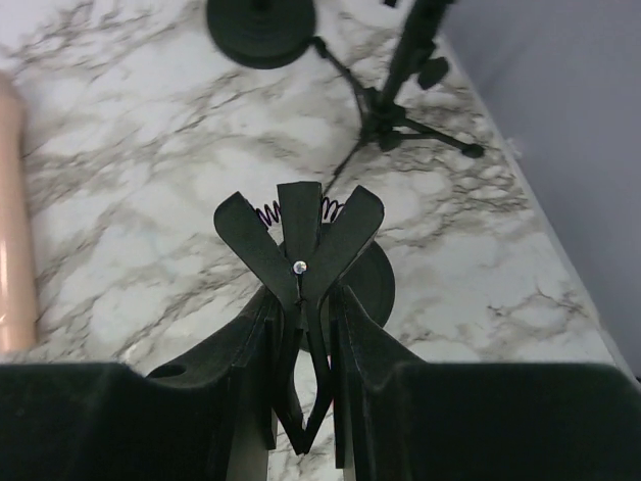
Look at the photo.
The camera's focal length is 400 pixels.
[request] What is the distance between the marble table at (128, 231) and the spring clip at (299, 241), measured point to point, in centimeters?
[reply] Best guess: 28.0 cm.
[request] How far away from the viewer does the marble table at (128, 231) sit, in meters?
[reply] I'd say 0.353 m.
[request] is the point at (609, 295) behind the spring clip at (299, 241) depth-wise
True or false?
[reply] True
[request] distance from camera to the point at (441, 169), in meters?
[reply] 0.391 m, roughly.
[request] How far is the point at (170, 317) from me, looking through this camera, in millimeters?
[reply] It's roughly 343 mm from the lens.
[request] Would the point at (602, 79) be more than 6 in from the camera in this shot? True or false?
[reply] True
